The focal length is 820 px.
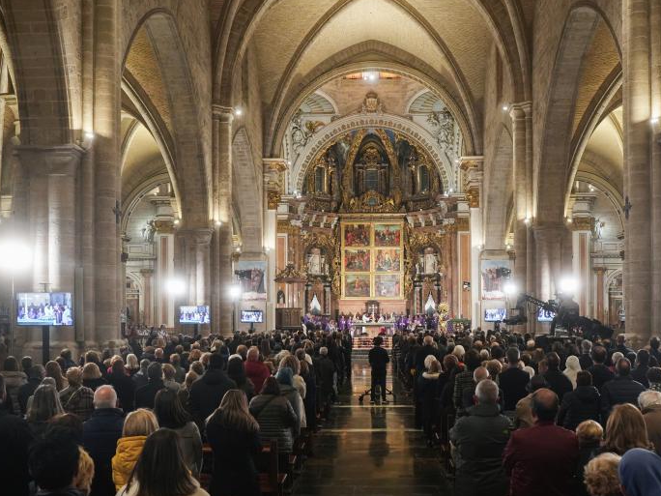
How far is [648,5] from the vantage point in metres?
13.1

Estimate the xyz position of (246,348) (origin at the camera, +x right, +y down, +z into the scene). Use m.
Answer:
(-1.28, 1.54, 12.55)

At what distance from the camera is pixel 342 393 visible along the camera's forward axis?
19.2 meters

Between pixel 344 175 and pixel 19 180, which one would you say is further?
pixel 344 175

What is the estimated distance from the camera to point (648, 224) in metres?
13.0

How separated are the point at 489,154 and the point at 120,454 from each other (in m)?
28.0

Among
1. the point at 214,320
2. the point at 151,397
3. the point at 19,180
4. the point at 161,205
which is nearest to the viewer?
the point at 151,397

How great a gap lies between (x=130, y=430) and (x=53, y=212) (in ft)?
30.3

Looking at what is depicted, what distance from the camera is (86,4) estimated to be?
13472 mm

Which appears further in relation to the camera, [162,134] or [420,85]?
[420,85]

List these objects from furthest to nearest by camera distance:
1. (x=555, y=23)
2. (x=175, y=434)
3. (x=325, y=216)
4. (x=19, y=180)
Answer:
(x=325, y=216), (x=555, y=23), (x=19, y=180), (x=175, y=434)

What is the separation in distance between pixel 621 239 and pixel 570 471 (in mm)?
38597

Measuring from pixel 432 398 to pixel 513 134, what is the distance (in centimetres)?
1420

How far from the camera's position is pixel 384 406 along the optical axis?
53.5 ft

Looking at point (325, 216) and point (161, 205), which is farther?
point (325, 216)

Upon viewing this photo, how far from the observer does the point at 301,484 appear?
9.17m

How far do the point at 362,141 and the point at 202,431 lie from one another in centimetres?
3765

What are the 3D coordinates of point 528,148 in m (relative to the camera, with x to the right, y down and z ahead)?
(5.70, -2.87, 23.35)

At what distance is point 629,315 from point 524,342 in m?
3.79

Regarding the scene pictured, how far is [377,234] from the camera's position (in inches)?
1775

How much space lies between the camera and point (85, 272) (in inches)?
525

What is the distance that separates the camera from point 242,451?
18.8ft

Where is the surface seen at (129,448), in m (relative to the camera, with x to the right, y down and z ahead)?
(-1.13, 1.13, 4.64)
